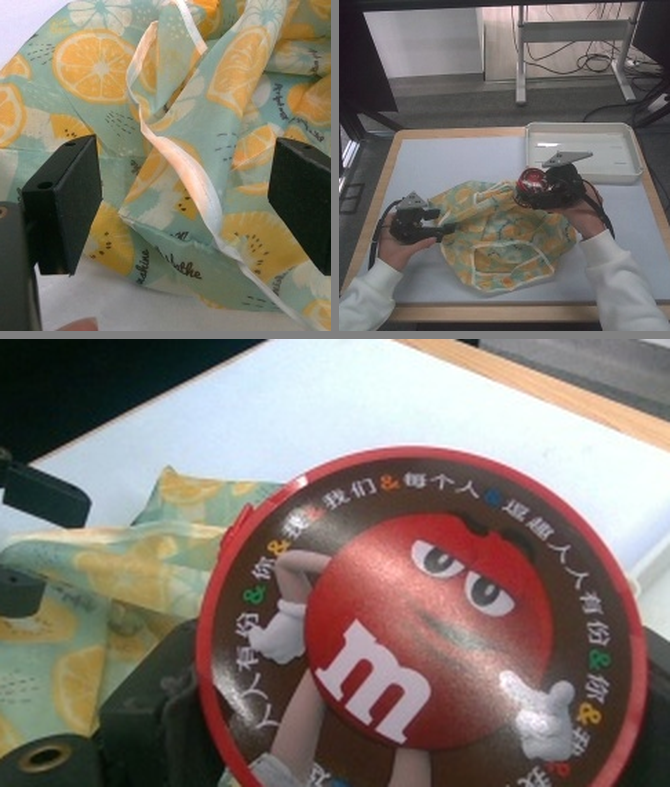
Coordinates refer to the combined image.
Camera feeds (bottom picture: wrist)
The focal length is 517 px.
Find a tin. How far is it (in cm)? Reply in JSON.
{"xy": [419, 658], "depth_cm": 7.4}
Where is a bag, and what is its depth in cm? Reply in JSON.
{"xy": [13, 677], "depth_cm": 21.4}
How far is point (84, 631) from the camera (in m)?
0.260
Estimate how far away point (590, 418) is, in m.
0.398
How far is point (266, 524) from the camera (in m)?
0.080
